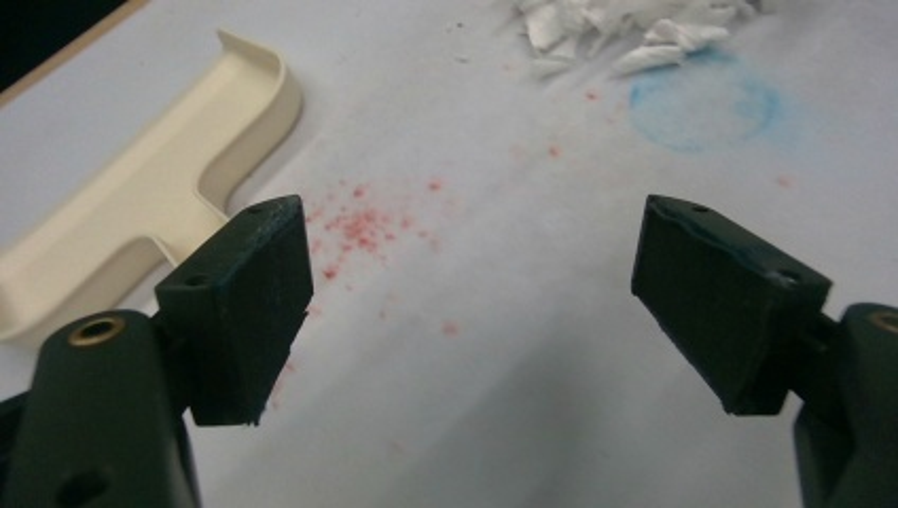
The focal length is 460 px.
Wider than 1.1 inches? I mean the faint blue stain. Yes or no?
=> Yes.
